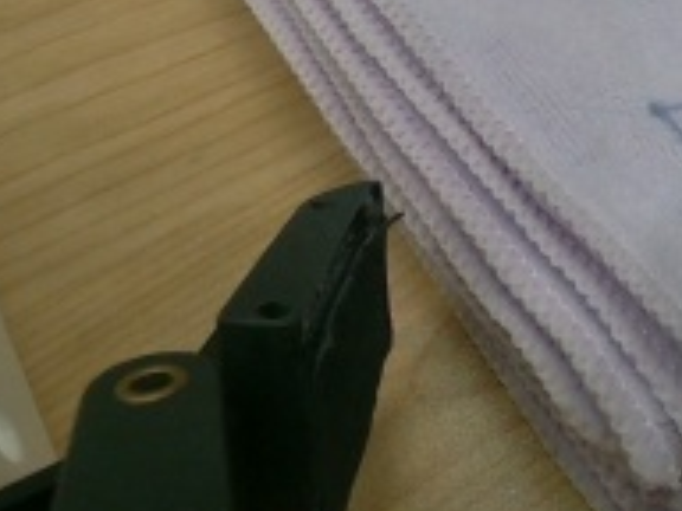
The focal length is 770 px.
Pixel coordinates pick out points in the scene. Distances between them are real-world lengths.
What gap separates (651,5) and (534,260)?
53mm

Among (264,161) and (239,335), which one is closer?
(239,335)

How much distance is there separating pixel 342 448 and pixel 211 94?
0.305 ft

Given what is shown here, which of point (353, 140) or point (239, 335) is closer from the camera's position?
point (239, 335)

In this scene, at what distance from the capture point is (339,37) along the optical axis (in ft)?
0.43

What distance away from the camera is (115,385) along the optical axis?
2.79 inches

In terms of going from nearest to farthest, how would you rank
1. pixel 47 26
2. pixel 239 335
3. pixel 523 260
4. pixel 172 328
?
pixel 239 335 < pixel 523 260 < pixel 172 328 < pixel 47 26

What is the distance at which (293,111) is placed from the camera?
15.2 cm

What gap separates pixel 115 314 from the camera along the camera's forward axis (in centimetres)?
13.8

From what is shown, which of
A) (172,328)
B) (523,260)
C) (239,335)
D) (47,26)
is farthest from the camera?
(47,26)

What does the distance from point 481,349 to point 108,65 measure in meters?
0.09

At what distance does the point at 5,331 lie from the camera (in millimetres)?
137

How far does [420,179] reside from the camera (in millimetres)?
109

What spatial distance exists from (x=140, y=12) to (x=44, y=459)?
0.09m

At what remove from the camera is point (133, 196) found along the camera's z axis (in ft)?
0.48

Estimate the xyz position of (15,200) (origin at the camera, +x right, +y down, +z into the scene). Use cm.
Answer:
(-5.6, -1.0, 15.0)

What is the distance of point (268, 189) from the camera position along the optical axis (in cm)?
14.5

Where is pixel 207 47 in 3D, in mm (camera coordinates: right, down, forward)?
(-26, -42, 161)

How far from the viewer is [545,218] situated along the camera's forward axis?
108 millimetres

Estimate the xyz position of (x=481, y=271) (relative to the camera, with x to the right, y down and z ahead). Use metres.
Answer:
(0.020, 0.002, 0.110)

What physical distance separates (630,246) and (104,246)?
0.303 ft

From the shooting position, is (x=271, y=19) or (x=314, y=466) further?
(x=271, y=19)

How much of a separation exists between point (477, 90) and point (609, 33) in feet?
0.08
